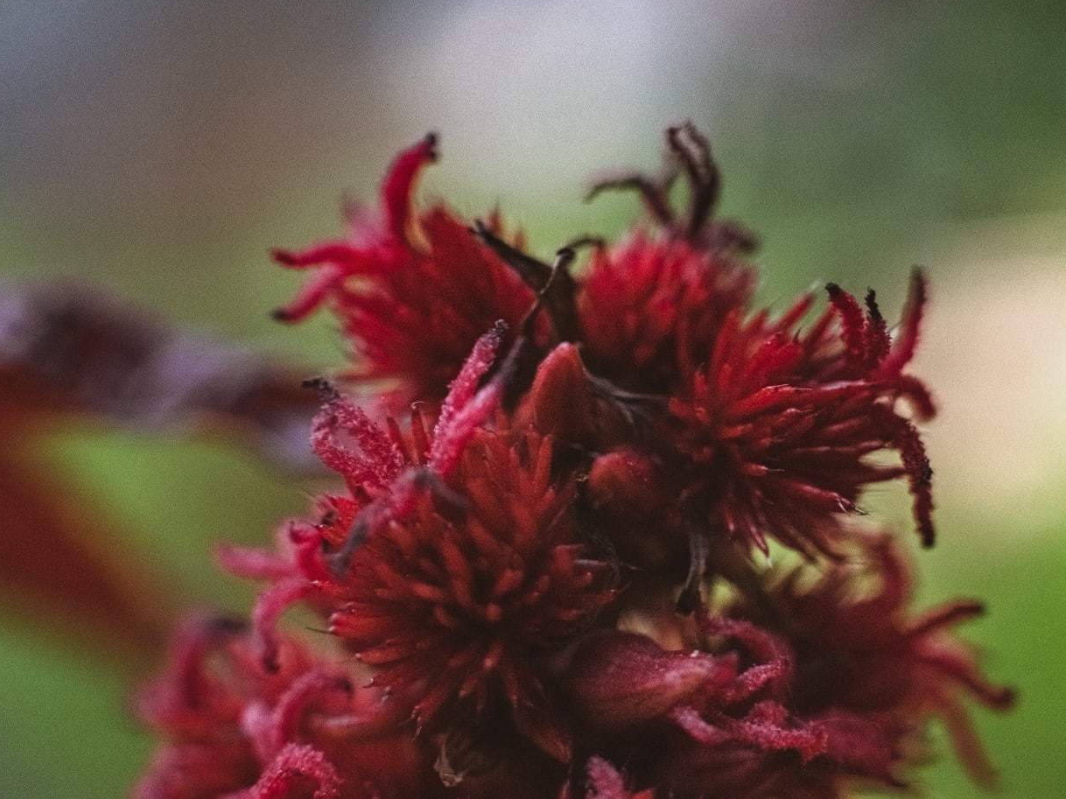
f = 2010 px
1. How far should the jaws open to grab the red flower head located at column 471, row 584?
0.5 in
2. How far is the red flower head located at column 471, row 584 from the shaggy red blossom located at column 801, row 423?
0.6 in
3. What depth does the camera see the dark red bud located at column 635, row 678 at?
3.2 in
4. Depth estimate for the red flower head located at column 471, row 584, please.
3.1 in
